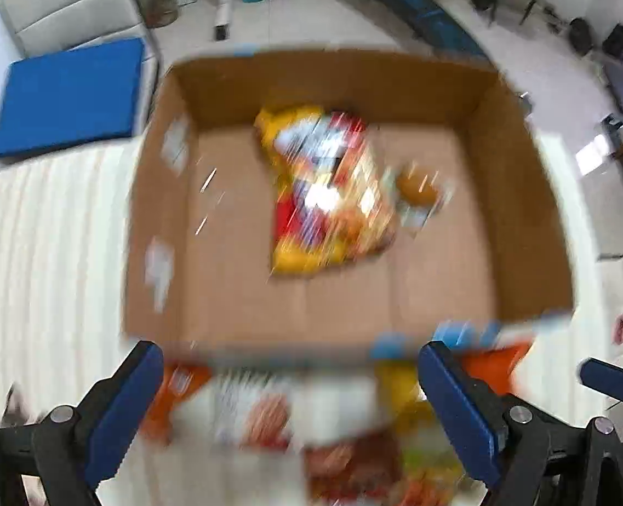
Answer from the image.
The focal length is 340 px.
Taking depth into account, what's the distance between the spot at x=535, y=172 and the spot at x=63, y=60? about 929 mm
Please determine how far apart the spot at x=348, y=332 and the spot at x=230, y=185 are. about 183 mm
Tell me the distance from the camera to the spot at x=29, y=470. about 46 mm
Please determine how far apart the spot at x=29, y=470 and the spot at x=264, y=192 are. about 304 mm
Which of these two is further from the camera: the spot at x=264, y=192, the spot at x=535, y=172? the spot at x=264, y=192
which one closer to camera, the spot at x=230, y=185 or the spot at x=63, y=60? the spot at x=230, y=185
At what distance from the camera does the spot at x=348, y=332 appear? about 296 mm
Estimate the camera's range to the spot at x=348, y=375. about 296 mm
